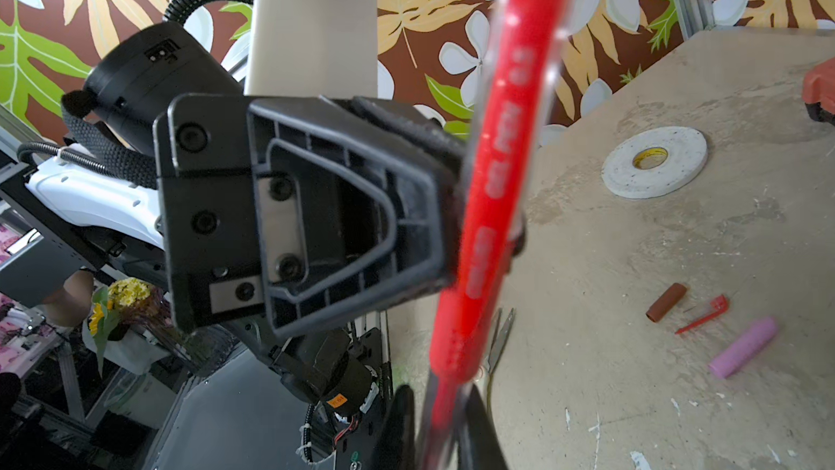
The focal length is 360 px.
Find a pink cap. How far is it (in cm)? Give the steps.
Location: (762, 329)
Opposite edges: (714, 375), (774, 321)
Apparent span = sqrt((774 - 714)^2 + (375 - 321)^2) = 81 px
Actual span ≈ 6.1 cm
Depth = focal length * actual span / apparent span = 360 * 6.1 / 81 = 27.1 cm
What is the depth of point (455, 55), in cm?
63.1
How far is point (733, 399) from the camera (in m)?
0.274
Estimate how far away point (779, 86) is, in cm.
45.2
